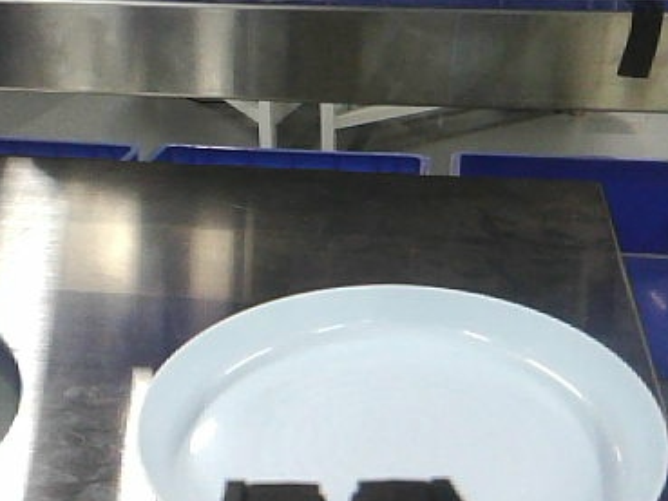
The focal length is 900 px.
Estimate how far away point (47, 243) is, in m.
0.496
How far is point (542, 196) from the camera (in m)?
0.539
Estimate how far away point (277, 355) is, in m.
0.377
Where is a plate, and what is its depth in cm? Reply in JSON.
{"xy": [335, 389], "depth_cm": 35.9}
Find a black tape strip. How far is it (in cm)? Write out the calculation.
Location: (641, 49)
Edges: (633, 77), (651, 1)
Apparent span = √((651 − 633)² + (77 − 1)²) = 78 px
Real span ≈ 4.3 cm
Depth = focal length × real span ÷ apparent span = 900 × 4.3 ÷ 78 = 49.6 cm
